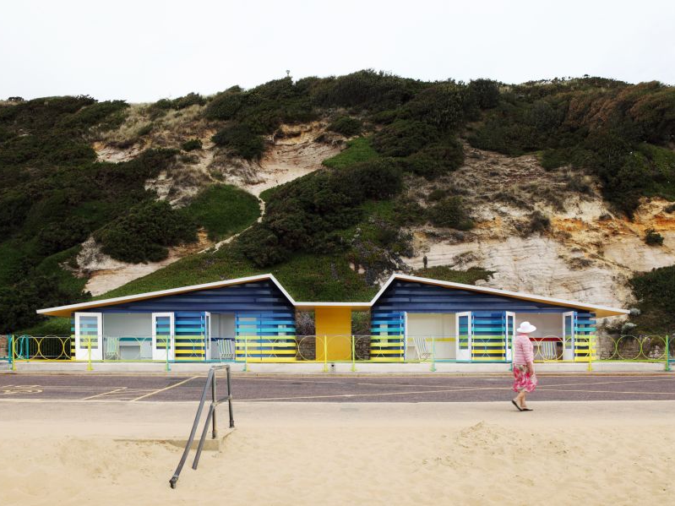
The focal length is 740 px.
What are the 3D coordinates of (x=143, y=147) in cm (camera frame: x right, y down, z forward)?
(-1520, -826, 5753)

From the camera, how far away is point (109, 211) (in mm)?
49058

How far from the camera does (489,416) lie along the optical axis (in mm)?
12296

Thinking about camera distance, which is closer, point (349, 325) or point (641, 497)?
point (641, 497)

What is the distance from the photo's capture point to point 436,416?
40.4 ft

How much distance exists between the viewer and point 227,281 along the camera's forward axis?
25.3 m

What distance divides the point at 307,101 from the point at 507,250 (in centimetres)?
2574

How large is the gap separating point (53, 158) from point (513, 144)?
35320 millimetres

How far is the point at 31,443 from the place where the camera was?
852 centimetres

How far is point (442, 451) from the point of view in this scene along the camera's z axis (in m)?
9.53

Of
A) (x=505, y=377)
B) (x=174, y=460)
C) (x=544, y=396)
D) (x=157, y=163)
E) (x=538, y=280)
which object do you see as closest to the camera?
(x=174, y=460)

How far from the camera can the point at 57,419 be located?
11891 millimetres

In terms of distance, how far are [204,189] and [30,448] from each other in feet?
142

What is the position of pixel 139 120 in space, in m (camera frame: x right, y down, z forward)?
(-16.93, -11.36, 62.98)

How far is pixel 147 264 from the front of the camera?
144 feet

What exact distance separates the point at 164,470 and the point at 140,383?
10494 mm

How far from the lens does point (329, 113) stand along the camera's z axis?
6000 cm

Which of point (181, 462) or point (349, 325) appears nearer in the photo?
point (181, 462)

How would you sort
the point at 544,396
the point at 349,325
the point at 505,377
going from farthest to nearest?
1. the point at 349,325
2. the point at 505,377
3. the point at 544,396

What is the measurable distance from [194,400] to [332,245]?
28.4 metres

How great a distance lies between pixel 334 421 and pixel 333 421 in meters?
0.03

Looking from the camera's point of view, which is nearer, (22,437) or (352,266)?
(22,437)

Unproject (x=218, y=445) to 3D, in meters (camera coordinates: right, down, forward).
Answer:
(-1.52, 2.45, 9.38)
